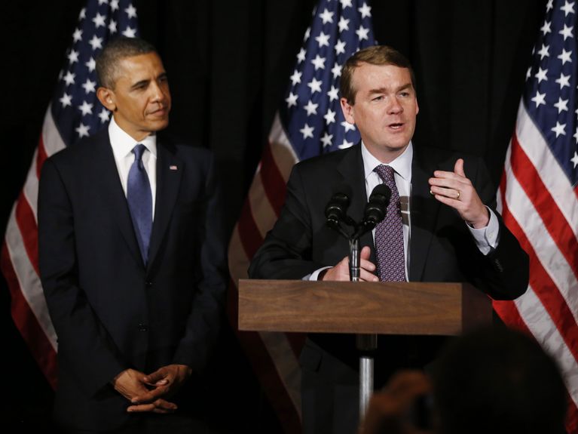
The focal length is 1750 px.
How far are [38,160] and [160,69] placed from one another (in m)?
1.58

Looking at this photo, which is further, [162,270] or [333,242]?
[162,270]

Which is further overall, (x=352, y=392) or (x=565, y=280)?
(x=565, y=280)

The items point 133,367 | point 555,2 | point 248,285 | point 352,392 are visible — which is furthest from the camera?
point 555,2

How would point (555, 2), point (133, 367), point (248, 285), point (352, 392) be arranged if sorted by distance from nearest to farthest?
point (248, 285)
point (352, 392)
point (133, 367)
point (555, 2)

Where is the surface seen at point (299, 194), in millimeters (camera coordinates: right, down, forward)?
(36, -78, 6023)

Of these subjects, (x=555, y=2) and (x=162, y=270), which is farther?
(x=555, y=2)

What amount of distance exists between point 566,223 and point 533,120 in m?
0.56

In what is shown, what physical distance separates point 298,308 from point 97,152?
271cm

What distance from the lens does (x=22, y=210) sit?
28.0 ft

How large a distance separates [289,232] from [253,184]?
267 centimetres

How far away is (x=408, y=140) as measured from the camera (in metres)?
5.95

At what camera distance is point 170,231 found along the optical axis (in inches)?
272

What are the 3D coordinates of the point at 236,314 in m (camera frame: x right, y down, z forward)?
(-0.26, 0.47, 8.55)

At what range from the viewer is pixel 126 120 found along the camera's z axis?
712 cm

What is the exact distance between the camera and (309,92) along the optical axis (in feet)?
27.8

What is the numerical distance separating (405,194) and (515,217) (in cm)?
224

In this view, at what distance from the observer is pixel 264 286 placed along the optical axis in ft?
14.9

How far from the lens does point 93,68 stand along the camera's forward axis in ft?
28.4

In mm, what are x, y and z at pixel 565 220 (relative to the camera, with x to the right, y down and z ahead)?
(1236, 17, 7840)

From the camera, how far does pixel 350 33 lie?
8.50m

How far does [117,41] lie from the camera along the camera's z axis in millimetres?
7183

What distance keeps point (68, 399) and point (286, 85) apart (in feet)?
8.77
